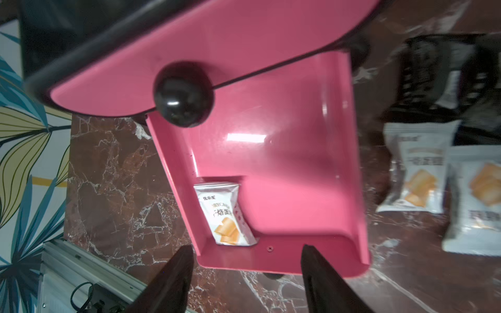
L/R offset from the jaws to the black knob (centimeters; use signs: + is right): -3.0
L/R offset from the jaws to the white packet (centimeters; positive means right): -2.2
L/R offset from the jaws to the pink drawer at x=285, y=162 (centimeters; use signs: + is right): 3.7
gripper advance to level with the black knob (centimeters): 2.2
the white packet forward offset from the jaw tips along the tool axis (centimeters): 8.0
